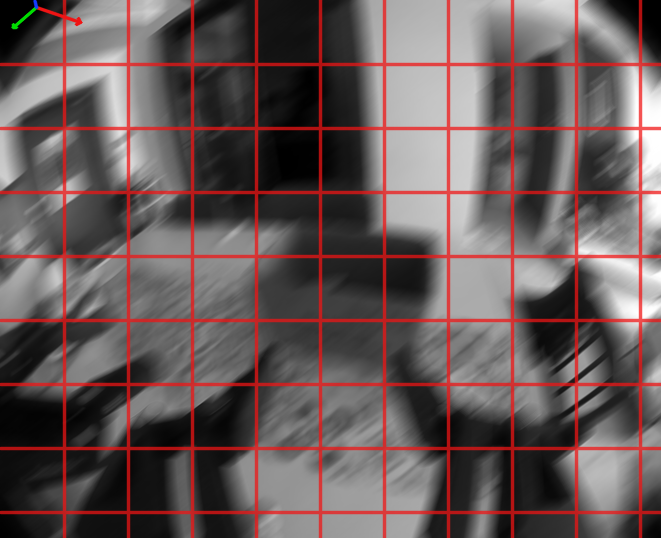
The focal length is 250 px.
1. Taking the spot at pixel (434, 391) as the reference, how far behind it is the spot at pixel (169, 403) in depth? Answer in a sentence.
My estimate is 0.237m.
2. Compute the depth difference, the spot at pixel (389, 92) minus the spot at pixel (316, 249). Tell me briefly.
Around 0.546m, I think.
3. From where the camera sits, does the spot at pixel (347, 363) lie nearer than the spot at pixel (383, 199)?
yep
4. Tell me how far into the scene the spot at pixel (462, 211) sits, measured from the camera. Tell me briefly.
1.264m or so.
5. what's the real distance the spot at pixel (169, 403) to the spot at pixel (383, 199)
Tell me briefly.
~1.357m
